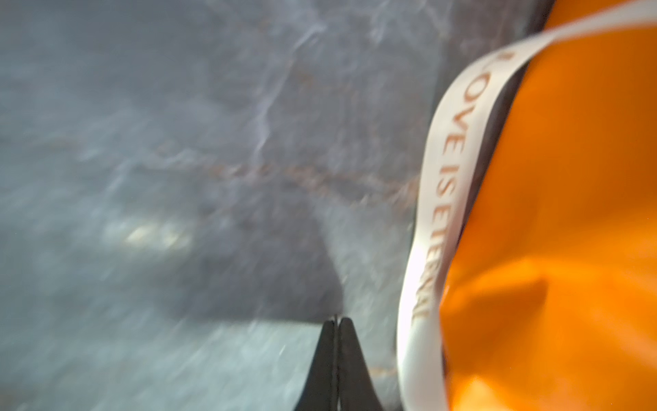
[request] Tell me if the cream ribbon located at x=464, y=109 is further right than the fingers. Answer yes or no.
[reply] yes
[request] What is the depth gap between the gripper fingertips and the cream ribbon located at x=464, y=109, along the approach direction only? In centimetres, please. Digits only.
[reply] 2.4
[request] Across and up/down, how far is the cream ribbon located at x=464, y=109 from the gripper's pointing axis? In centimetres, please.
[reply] right by 4.7, up by 7.9
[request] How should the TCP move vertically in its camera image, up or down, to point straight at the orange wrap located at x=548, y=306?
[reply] up
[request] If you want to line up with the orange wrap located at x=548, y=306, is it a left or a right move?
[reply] right
